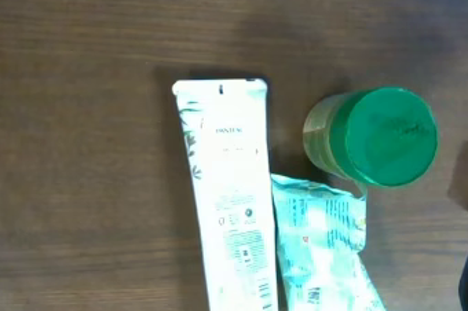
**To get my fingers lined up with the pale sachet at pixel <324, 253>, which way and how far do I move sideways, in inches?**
Right: 3.3 in.

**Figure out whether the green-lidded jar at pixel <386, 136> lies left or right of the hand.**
Right.

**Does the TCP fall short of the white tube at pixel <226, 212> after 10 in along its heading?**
No.

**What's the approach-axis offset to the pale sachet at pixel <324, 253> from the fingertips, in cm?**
18.5 cm.

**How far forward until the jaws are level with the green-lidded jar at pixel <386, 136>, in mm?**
186 mm.

